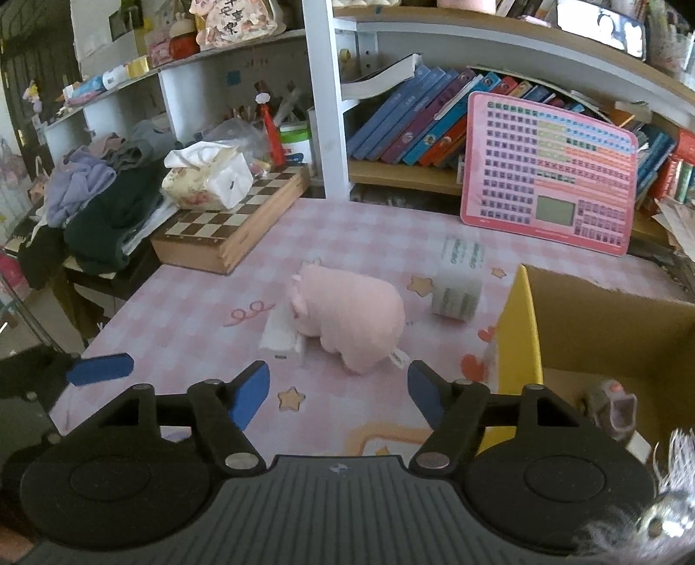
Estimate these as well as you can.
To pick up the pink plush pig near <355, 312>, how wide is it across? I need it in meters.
Roughly 0.096 m.
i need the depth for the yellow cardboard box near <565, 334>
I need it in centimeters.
That's 23.7 cm.
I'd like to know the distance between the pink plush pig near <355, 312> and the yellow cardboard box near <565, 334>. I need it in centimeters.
approx 19.3 cm
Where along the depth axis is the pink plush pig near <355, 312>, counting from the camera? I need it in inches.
It's 10.5 in away.
